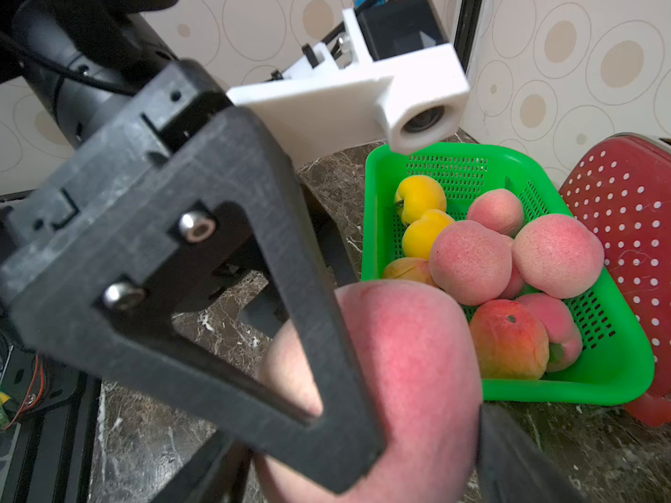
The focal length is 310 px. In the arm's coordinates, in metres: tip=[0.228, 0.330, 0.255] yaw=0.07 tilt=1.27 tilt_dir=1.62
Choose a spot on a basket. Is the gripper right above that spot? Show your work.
Basket: pixel (624, 378)
Where the gripper would land: (368, 423)
Gap right in the image ≈ 0.225 m
Gap up in the image ≈ 0.084 m
Image right, in the arm's axes = (cos(yaw), sin(yaw)) = (cos(0.07), sin(0.07)) = (0.998, 0.070)
Image up, in the arm's axes = (-sin(yaw), cos(yaw)) = (-0.070, 0.998)
Move = gap right * image right + gap up * image up = 0.225 * (0.998, 0.070) + 0.084 * (-0.070, 0.998) = (0.219, 0.100) m
New position = tip + move = (0.228, 0.330) + (0.219, 0.100) = (0.447, 0.430) m
Distance to move = sqrt(0.219^2 + 0.100^2) = 0.241 m
Lined up (within 0.02 m)? 0.241 >= 0.02, so no
